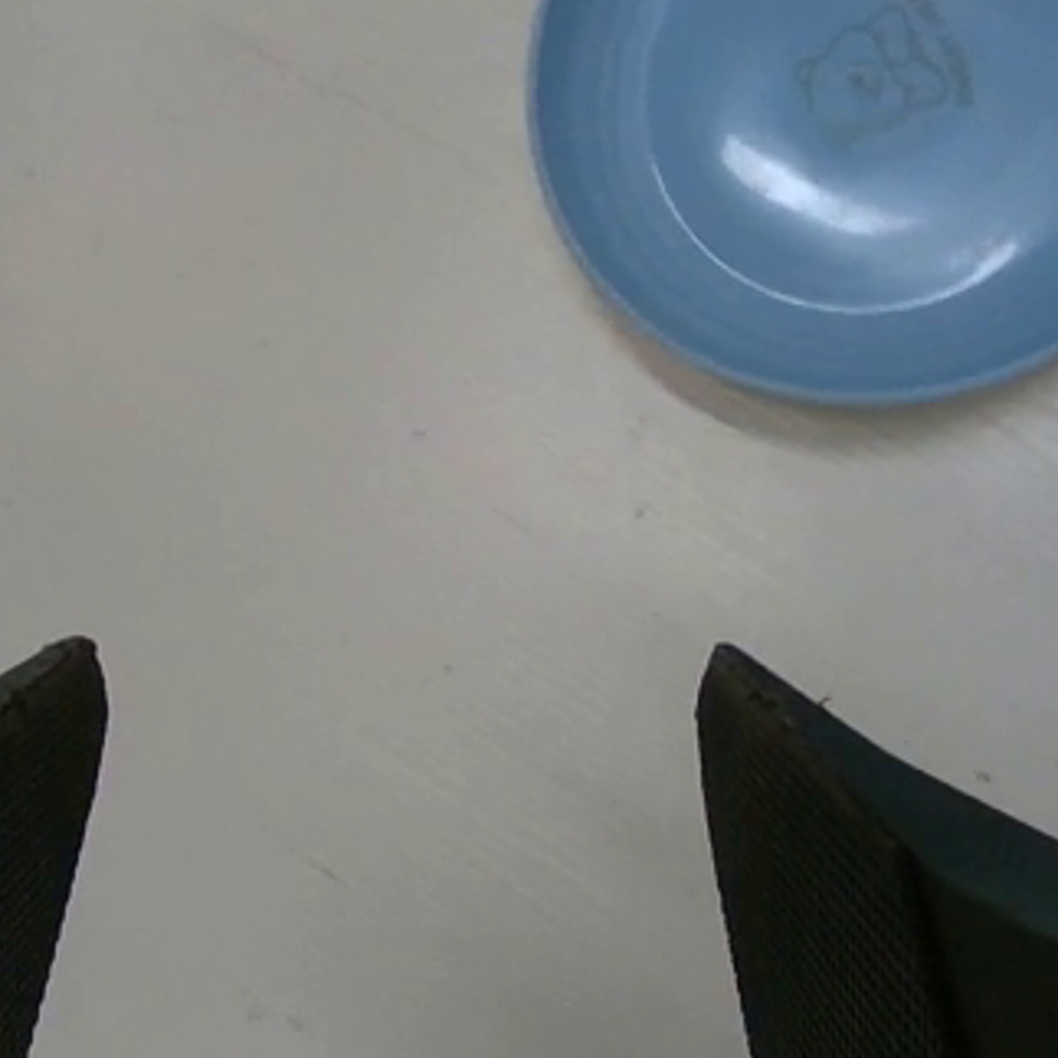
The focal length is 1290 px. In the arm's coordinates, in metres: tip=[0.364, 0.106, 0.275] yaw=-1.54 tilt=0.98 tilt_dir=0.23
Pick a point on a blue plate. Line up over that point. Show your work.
Blue plate: at (915, 14)
Spot straight below the gripper: (673, 635)
Gap right in the image ≈ 0.074 m
Gap up in the image ≈ 0.185 m
Image right, in the arm's axes = (cos(yaw), sin(yaw)) = (cos(-1.54), sin(-1.54)) = (0.031, -1.000)
Image up, in the arm's axes = (-sin(yaw), cos(yaw)) = (1.000, 0.031)
Move = gap right · image right + gap up · image up = 0.074 · (0.031, -1.000) + 0.185 · (1.000, 0.031) = (0.187, -0.068) m
Target = tip + move = (0.364, 0.106) + (0.187, -0.068) = (0.551, 0.038) m
Distance to move = √(0.187² + (-0.068)²) = 0.199 m
Lined up before the move (within 0.02 m)? 0.199 ≥ 0.02, so no
